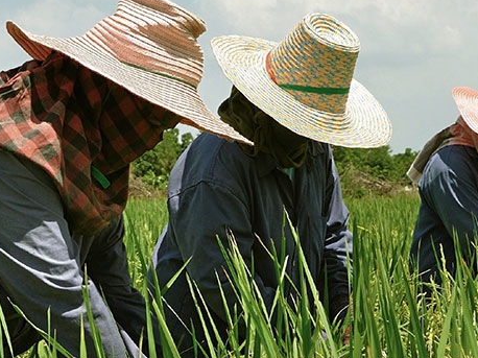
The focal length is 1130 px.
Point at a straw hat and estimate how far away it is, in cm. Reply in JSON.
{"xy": [143, 55], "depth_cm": 179.5}
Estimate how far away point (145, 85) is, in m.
1.749
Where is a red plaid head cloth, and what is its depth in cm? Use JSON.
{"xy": [69, 133], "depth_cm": 171.9}
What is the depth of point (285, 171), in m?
2.428
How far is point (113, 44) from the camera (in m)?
1.795
